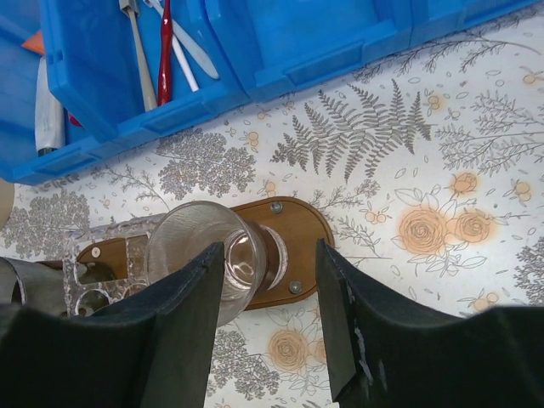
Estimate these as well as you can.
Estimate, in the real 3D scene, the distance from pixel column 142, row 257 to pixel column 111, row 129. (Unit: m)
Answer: 0.137m
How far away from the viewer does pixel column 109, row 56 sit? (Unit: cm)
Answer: 37.4cm
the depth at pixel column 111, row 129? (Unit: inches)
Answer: 13.4in
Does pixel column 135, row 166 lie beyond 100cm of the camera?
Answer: no
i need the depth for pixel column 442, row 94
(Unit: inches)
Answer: 12.2in
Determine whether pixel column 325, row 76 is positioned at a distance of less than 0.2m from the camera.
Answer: no
